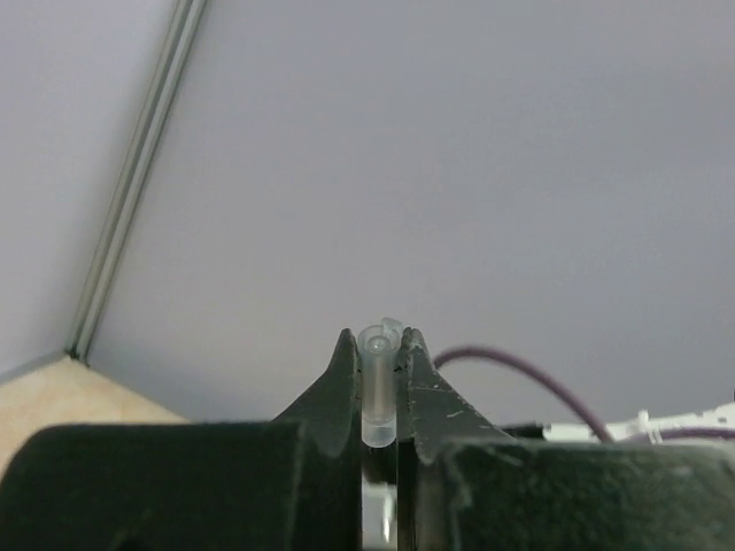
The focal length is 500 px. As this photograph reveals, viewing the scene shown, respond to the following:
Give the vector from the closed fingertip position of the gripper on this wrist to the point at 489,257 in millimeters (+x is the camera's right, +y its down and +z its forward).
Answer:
(172, -45, 566)

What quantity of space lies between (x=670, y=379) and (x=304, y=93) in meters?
0.67

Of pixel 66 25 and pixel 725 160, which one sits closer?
pixel 66 25

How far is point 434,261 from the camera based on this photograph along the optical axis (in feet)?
2.40

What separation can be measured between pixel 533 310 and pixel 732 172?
320 mm

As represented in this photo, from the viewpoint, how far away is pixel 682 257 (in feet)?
2.19

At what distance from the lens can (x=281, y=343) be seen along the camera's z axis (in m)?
0.79

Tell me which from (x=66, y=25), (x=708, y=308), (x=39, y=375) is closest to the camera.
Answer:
(x=66, y=25)

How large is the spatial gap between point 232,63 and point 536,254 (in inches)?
20.73

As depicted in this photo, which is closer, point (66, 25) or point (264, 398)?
point (264, 398)

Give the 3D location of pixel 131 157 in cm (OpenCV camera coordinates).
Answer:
(-35.7, -17.8, 76.0)

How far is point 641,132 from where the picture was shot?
65.5 centimetres

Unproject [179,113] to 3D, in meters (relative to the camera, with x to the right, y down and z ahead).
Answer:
(-0.286, -0.248, 0.764)

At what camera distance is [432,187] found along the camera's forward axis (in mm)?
715

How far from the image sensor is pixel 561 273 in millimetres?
701

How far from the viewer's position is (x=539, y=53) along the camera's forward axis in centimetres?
66.3

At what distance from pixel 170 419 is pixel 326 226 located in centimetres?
37.4

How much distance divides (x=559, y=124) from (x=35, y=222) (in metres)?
0.70

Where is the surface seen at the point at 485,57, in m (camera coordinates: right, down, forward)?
(0.162, -0.300, 0.676)

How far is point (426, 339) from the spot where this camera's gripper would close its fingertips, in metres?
0.61

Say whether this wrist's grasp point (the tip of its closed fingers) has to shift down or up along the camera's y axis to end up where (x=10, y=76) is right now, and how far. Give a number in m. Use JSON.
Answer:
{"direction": "up", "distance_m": 0.226}

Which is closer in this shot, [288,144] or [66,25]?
[66,25]

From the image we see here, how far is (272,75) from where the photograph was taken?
73.1cm

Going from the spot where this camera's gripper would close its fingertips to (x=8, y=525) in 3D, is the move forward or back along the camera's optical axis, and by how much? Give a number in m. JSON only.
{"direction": "back", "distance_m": 0.114}

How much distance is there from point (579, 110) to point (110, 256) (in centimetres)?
73.6

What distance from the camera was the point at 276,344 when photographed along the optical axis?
0.79 metres

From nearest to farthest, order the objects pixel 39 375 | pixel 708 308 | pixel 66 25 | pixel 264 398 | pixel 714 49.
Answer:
pixel 264 398
pixel 66 25
pixel 714 49
pixel 708 308
pixel 39 375
